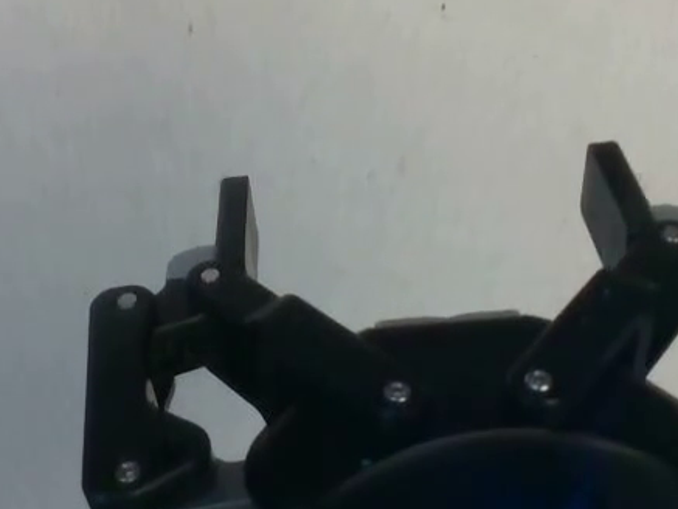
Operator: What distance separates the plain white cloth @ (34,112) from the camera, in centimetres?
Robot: around 49.4 cm
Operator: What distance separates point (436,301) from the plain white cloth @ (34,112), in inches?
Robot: around 9.7 in
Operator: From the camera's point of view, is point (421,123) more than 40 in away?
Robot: no
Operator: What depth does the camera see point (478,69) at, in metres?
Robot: around 0.493 m
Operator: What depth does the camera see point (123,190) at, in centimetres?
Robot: around 51.5 cm
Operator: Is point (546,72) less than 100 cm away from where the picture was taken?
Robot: yes
